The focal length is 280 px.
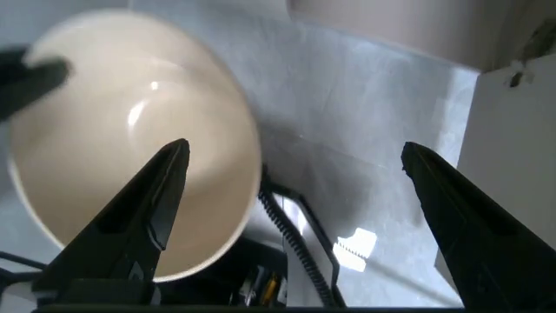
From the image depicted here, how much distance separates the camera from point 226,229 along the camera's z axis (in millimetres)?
184

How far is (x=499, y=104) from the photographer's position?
1.494ft

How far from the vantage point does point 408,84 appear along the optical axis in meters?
0.65

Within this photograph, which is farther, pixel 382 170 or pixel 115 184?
pixel 382 170

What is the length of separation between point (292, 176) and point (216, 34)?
0.40 metres

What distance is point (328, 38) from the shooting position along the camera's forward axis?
0.66 m

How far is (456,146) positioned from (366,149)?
20.1 centimetres

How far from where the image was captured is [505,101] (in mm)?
440

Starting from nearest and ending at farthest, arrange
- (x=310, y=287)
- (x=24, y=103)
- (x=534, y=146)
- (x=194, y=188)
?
(x=24, y=103)
(x=194, y=188)
(x=534, y=146)
(x=310, y=287)

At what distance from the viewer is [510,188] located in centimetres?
39.6

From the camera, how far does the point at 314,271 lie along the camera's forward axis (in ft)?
1.60

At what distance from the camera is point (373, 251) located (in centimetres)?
71.4

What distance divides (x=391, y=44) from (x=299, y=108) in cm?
24.6

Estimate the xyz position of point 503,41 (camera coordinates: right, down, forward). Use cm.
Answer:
(39.2, -19.8, 49.1)

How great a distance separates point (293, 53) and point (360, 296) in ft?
2.10

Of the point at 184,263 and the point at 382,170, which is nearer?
the point at 184,263

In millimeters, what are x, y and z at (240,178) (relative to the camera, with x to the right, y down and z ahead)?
(-25, 15, 192)

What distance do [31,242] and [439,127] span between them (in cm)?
100.1

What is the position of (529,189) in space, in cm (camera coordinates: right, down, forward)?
(32.3, 4.3, 36.2)

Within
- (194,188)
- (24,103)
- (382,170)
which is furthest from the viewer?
(382,170)

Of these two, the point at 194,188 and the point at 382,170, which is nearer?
the point at 194,188

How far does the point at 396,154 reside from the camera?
26.47 inches

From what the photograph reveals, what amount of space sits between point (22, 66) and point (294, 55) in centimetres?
59.1
